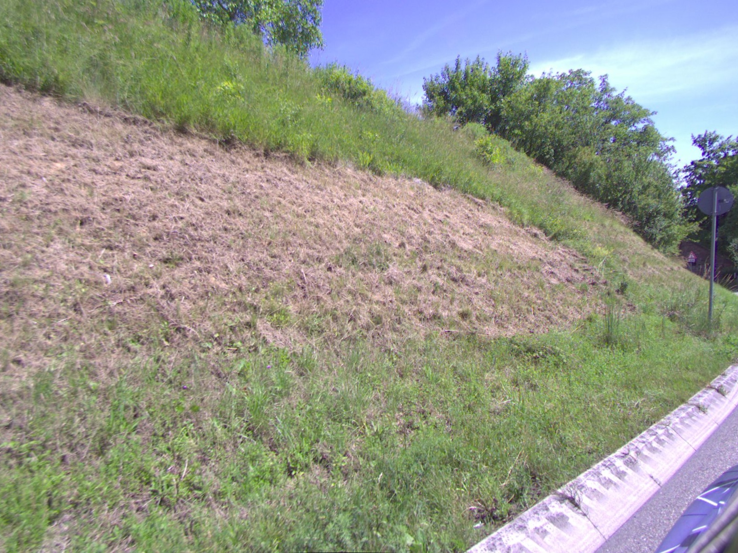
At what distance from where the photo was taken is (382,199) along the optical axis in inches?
314

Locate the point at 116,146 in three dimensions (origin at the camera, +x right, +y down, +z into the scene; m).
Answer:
(-2.94, -1.45, 5.15)

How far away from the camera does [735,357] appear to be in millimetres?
7130

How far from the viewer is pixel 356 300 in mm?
4984

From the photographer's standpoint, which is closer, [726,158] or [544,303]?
[544,303]

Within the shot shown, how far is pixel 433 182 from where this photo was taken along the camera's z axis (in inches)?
416

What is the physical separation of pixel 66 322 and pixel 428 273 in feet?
15.0

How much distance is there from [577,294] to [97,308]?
7914 mm

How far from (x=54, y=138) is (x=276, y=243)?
103 inches

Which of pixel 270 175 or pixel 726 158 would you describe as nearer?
pixel 270 175

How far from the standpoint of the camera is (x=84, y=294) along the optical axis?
3311mm

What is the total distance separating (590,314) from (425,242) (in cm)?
303

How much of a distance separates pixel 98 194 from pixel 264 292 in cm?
189

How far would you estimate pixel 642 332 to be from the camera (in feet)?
24.3

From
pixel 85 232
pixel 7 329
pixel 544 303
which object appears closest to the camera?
pixel 7 329

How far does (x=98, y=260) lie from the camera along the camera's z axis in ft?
12.1

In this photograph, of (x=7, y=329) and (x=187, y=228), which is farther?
(x=187, y=228)

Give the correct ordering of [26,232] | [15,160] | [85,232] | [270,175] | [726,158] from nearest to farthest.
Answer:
[26,232] < [85,232] < [15,160] < [270,175] < [726,158]

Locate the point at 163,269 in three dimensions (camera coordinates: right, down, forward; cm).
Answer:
(-182, -6, 395)

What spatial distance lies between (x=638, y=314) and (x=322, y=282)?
260 inches

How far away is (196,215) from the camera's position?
4.89 metres

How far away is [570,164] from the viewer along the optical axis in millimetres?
27871

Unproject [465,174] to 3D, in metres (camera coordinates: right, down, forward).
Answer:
(2.29, -2.34, 11.07)
